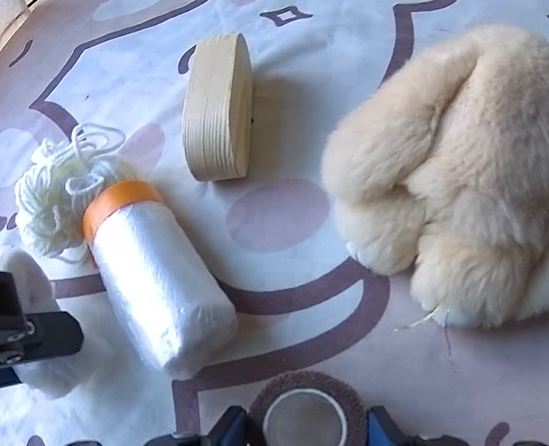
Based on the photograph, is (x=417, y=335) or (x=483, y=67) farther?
(x=417, y=335)

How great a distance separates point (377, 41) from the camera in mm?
284

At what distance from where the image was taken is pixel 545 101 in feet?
0.523

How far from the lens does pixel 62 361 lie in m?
0.187

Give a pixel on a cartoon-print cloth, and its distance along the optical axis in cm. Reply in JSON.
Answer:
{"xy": [301, 248], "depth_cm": 22.0}

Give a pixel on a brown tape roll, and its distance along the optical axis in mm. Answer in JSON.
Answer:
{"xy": [307, 425], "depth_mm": 135}

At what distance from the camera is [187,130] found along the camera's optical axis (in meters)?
0.216

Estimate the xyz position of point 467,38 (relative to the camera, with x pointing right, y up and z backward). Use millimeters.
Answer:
(85, 89, -185)

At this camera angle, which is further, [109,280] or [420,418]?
[109,280]

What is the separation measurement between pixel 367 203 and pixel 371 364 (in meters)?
0.070

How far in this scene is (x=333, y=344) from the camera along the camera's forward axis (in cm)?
19.5

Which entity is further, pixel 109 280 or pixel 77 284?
pixel 77 284

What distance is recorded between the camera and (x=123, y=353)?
21.0 cm

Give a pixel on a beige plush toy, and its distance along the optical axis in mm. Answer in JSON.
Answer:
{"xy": [472, 168], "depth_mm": 155}

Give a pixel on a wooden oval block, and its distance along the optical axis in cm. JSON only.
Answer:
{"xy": [218, 110], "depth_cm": 21.5}

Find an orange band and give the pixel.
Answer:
(120, 198)

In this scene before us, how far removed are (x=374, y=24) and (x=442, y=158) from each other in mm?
173

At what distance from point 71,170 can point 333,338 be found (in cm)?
15.1

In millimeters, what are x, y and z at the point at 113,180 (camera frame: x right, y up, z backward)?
(-79, 23, -215)

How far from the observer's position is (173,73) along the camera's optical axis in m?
0.297

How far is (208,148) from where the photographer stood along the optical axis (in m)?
0.216

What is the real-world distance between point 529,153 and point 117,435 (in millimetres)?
218
